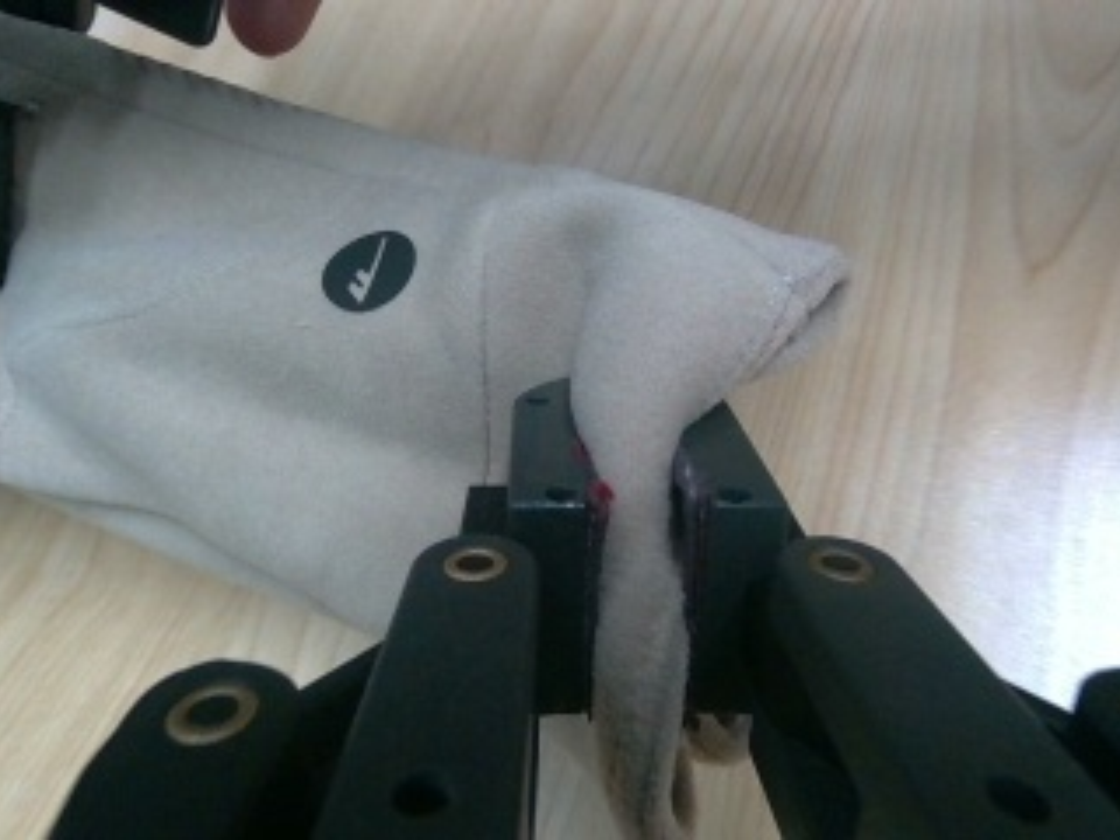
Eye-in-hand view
**Question:** I'd like to know the width of the round black logo. Use a full sentence.
**Answer:** A grasp on the round black logo requires a jaw opening of about 1.7 centimetres.

**Question:** Could you tell me how far apart the fabric at pixel 250,355 and the round black logo at pixel 369,271 really are? Use a full sentence.
**Answer:** In the real scene, the fabric at pixel 250,355 and the round black logo at pixel 369,271 are separated by 2.6 centimetres, point to point.

